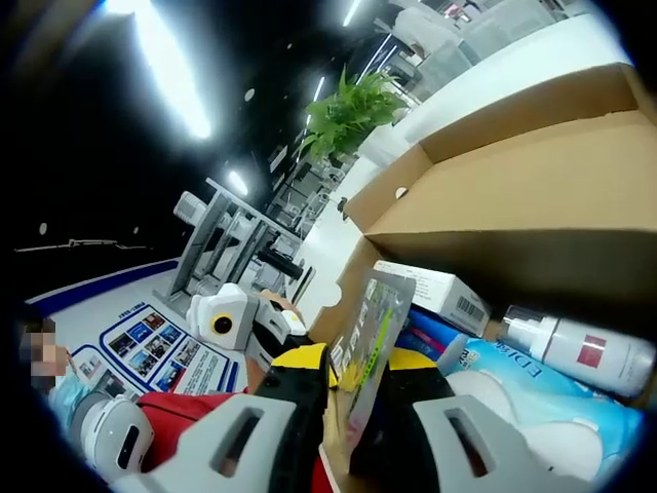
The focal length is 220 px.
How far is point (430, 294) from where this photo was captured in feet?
0.438

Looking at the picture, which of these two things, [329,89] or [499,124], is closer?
[499,124]

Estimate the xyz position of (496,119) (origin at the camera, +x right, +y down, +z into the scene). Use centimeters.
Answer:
(15.2, -13.1, 14.8)

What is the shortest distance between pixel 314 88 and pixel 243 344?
5.011 m

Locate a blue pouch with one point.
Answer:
(513,385)

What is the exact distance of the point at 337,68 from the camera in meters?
3.458

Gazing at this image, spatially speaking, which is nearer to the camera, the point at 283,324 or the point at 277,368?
the point at 277,368

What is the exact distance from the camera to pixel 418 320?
141mm

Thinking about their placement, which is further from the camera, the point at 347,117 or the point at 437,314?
the point at 347,117

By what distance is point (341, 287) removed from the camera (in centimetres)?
22.5

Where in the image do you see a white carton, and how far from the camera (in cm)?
[431, 293], 13.3 cm

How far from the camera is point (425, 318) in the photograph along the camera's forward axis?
137mm

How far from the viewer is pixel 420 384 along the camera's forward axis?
68mm

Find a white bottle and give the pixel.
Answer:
(580, 353)

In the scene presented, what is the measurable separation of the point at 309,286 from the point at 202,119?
2468 mm

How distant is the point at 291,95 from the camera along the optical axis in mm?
3192

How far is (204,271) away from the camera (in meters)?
3.018

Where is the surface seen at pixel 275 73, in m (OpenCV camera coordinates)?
(-1.055, -2.656, 2.309)

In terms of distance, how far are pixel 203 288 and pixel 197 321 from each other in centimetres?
249.8

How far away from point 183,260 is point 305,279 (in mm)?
1880
